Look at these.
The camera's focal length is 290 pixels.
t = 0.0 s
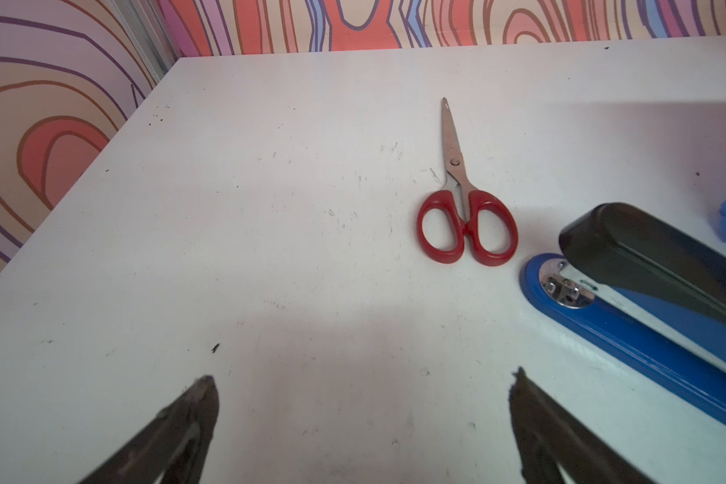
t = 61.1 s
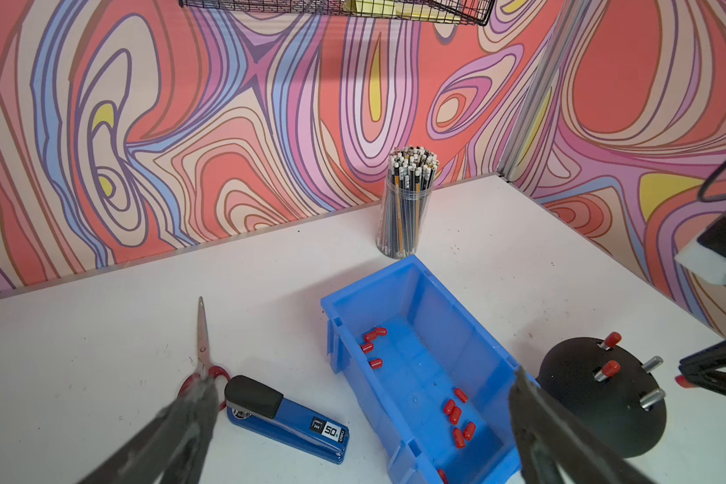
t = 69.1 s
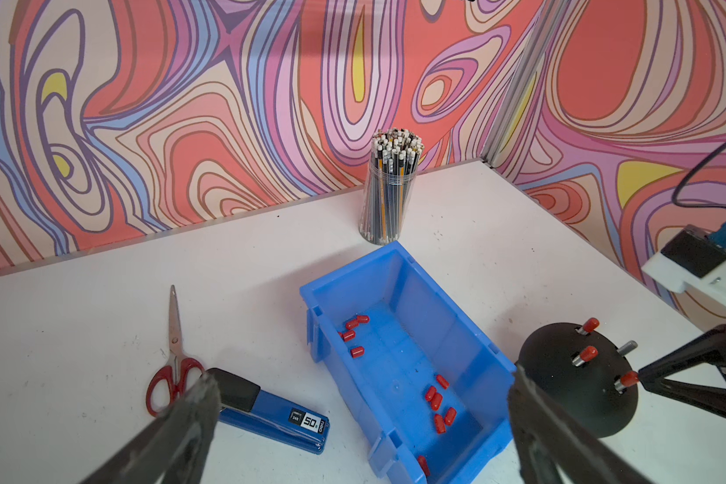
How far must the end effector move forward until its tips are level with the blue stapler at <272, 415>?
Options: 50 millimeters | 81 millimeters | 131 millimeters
131 millimeters
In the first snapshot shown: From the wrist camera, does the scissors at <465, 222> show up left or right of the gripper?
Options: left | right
right
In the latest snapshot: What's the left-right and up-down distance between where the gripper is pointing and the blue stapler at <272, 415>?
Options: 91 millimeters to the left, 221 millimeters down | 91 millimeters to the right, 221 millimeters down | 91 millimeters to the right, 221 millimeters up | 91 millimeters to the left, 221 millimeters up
91 millimeters to the left, 221 millimeters down
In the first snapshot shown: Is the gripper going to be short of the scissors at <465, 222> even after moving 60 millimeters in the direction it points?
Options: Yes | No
Yes
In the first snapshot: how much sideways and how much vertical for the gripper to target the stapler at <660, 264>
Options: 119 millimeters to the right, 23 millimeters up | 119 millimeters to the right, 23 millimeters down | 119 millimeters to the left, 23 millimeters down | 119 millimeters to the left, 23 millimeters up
119 millimeters to the right, 23 millimeters up
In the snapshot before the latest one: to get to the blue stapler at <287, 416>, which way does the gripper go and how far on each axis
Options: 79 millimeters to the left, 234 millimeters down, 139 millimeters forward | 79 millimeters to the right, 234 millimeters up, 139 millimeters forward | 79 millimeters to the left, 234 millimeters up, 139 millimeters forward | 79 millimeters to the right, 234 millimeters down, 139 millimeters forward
79 millimeters to the left, 234 millimeters down, 139 millimeters forward
